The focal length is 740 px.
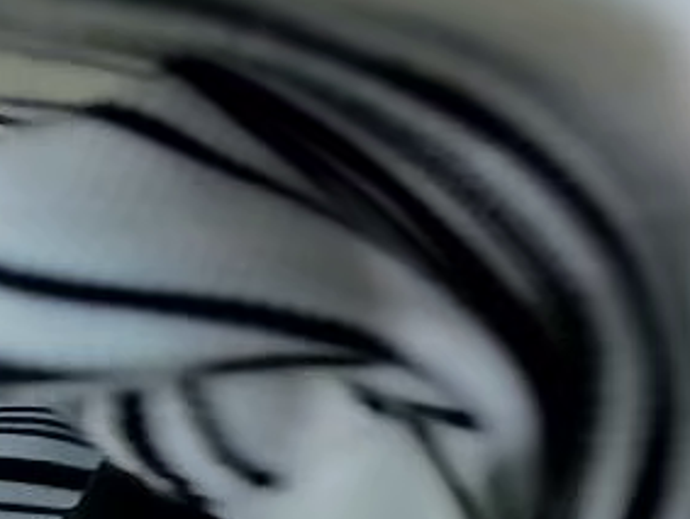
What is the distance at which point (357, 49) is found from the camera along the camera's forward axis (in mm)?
56

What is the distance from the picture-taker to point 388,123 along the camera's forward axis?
0.194 ft

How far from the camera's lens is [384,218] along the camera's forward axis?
0.063m

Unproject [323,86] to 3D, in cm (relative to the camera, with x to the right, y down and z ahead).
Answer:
(-0.2, -1.3, 5.8)

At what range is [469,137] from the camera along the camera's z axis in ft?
0.191

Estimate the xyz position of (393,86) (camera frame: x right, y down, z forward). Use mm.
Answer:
(4, -13, 57)

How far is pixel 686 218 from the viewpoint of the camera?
56mm

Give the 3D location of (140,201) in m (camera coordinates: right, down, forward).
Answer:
(-0.017, -0.005, 0.065)

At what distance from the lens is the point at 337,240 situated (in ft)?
0.213

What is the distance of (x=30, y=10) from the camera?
6.1 cm

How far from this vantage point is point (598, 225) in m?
0.058

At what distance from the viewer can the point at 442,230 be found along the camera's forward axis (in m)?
0.062
